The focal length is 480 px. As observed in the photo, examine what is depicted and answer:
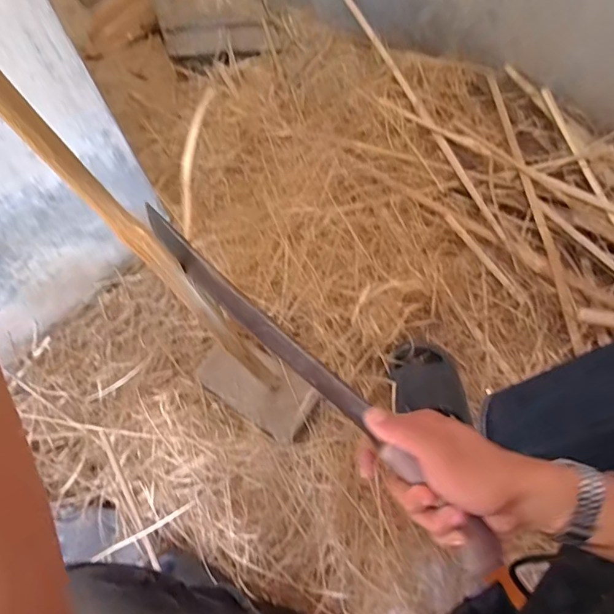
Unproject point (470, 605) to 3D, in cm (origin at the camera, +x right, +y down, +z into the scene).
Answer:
(18.8, 34.5, 55.6)

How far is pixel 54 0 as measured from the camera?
1473 millimetres

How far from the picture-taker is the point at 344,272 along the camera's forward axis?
899 mm

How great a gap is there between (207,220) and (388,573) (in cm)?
73.8

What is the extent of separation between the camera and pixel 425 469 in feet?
1.173

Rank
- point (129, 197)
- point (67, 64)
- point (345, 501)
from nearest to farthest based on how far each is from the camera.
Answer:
point (67, 64) → point (345, 501) → point (129, 197)

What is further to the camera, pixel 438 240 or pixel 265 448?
pixel 438 240

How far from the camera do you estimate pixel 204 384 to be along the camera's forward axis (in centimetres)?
84.4

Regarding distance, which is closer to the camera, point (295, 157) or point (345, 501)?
point (345, 501)

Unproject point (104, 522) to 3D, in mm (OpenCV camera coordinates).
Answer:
(-336, 358, 800)

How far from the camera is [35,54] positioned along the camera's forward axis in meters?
0.604

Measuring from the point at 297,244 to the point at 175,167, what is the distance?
0.379m

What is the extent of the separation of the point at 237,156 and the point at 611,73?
0.751 m

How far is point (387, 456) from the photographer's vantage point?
1.247 ft

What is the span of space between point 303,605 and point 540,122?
3.340 feet

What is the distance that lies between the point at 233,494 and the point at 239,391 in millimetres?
173

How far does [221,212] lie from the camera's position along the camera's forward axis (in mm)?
1037

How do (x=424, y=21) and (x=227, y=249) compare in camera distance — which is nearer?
(x=227, y=249)

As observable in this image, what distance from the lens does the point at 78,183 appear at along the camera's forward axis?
30.1 centimetres

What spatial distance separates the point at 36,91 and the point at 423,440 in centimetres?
64.3

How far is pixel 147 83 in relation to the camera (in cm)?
122.6

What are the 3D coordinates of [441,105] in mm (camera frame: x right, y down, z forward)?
(282, -425, 1013)

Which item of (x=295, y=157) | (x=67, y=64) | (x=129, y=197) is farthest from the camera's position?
(x=295, y=157)
